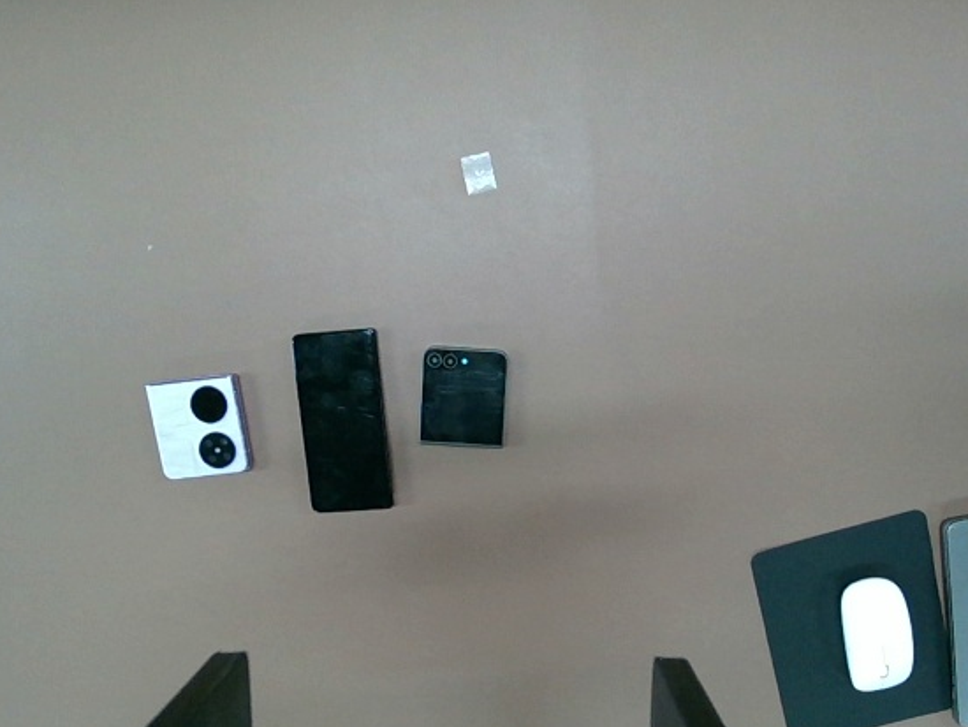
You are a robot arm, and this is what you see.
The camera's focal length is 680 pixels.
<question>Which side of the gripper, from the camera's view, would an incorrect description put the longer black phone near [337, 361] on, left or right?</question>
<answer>Right</answer>
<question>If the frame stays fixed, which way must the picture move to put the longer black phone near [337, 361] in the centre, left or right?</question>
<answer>Right</answer>
